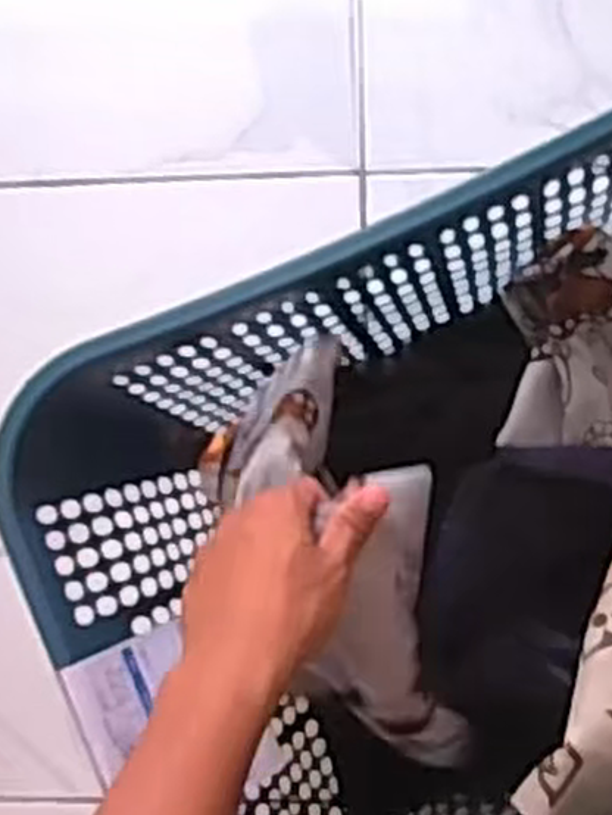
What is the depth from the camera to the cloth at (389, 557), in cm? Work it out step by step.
Opposite edges: (268, 377), (457, 766)
True size across the view ≈ 26.2 cm
Size in pixels = sqrt((457 - 268)^2 + (766 - 377)^2) = 432 px
Focal length ≈ 1180 px
Depth = focal length * true size / size in pixels = 1180 * 26.2 / 432 = 71.6 cm
